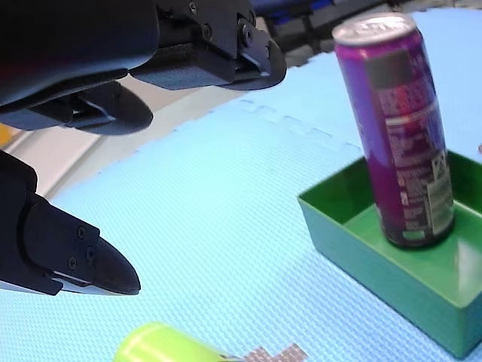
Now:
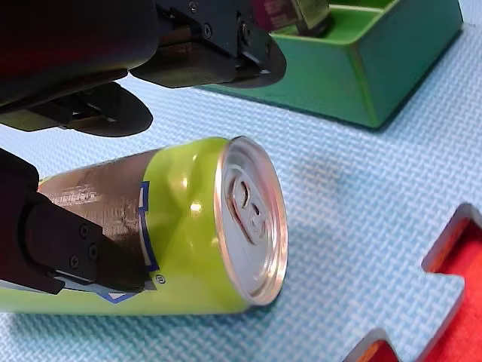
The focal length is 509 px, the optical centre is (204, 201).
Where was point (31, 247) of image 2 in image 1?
on the gripper
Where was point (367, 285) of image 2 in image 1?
out of view
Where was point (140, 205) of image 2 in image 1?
out of view
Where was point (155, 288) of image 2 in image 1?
out of view
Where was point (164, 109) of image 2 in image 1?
[297, 274]
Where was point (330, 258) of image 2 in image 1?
out of view
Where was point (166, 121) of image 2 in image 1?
[298, 289]
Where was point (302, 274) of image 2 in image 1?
out of view
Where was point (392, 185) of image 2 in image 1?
out of view
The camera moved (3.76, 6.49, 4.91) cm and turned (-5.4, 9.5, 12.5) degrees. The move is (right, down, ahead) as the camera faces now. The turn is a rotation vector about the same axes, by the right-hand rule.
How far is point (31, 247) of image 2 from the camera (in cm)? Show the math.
In image 1: it moves with the camera, so can't triangulate
Depth by eye ≈ 10.0 cm
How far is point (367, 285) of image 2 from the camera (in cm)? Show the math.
In image 1: out of view, so can't triangulate
Depth by eye ≈ 16.1 cm
